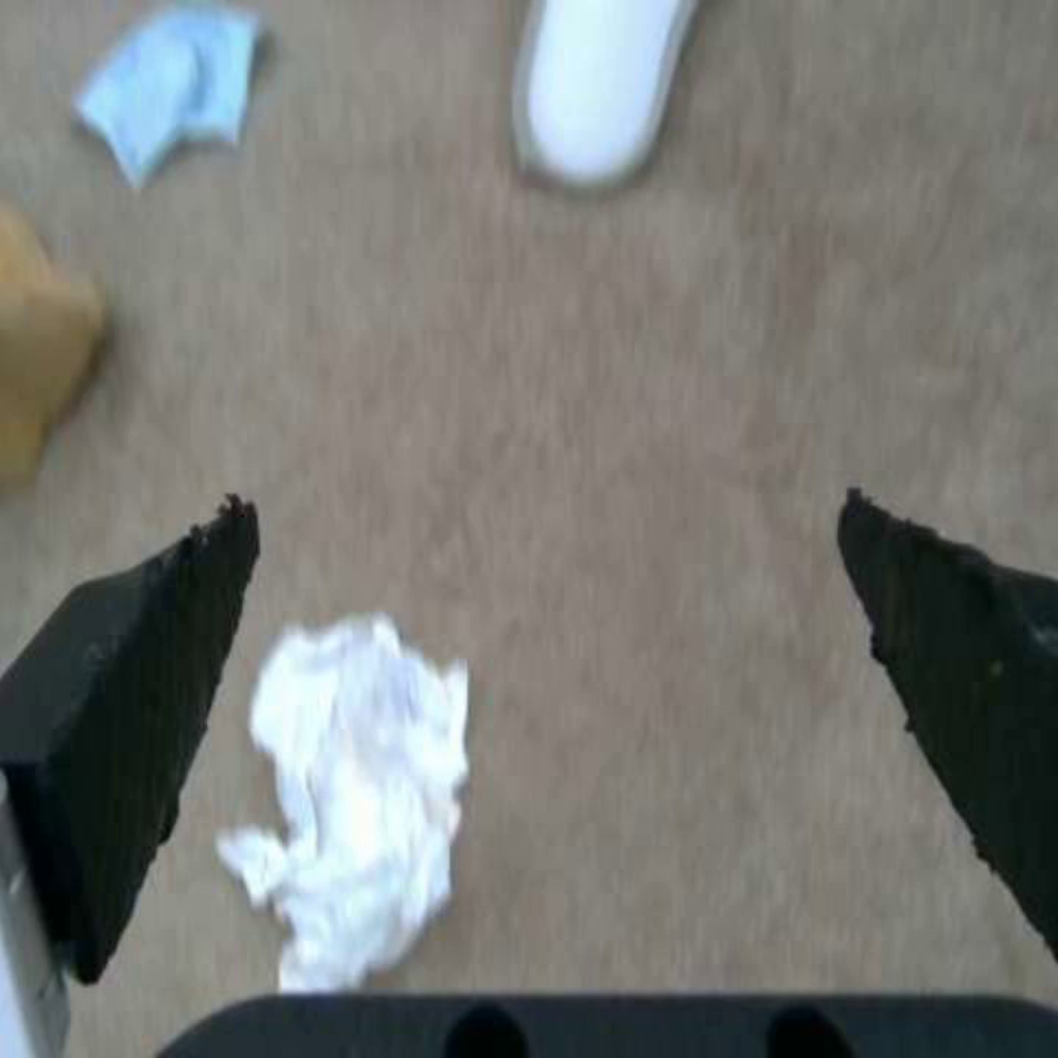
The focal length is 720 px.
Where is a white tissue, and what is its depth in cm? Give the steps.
Position in the image: (172, 85)
Edge pixels: (88, 126), (252, 53)
Apparent size = √((252 − 88)² + (126 − 53)²) = 180 px
True size ≈ 12.6 cm
Depth = focal length × true size / apparent size = 720 × 12.6 / 180 = 50.4 cm
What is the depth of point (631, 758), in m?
0.298
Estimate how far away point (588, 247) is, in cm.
42.2
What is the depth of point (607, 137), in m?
0.415
